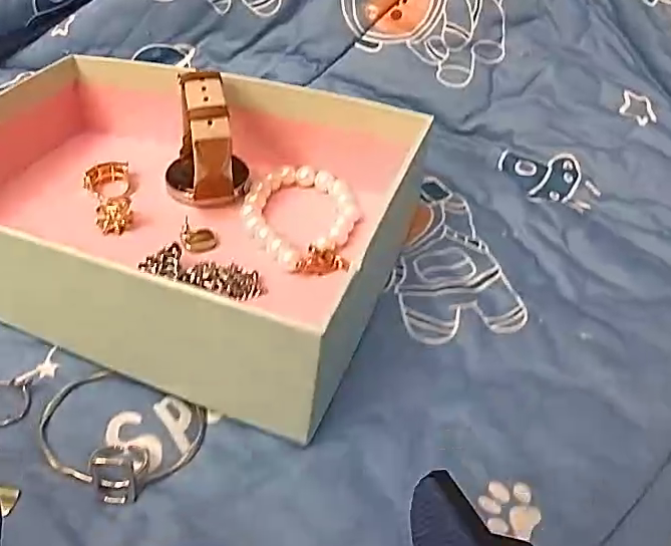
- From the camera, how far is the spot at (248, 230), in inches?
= 10
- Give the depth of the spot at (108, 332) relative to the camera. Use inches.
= 7
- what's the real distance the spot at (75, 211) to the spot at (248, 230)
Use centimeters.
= 8
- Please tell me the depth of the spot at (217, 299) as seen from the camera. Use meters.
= 0.16
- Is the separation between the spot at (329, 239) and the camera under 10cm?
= No
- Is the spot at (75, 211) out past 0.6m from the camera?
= No
